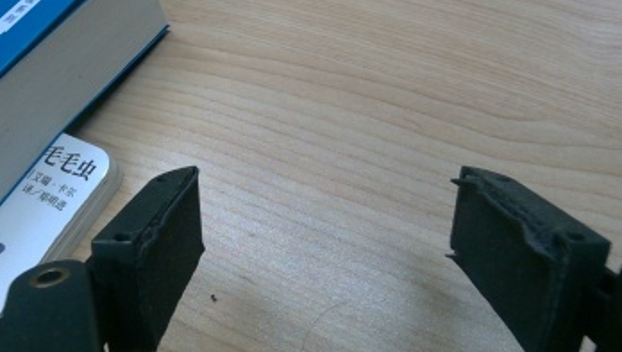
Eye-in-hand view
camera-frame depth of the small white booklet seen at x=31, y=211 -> 0.129 metres
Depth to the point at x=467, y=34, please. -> 0.169 metres
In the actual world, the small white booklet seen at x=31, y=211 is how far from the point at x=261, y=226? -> 0.079 metres
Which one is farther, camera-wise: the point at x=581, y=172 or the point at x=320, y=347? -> the point at x=581, y=172
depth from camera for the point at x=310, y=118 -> 0.154 metres
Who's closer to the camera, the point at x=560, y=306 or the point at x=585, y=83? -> the point at x=560, y=306
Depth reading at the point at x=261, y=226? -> 0.134 metres
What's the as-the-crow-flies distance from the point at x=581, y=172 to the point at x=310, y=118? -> 0.097 metres
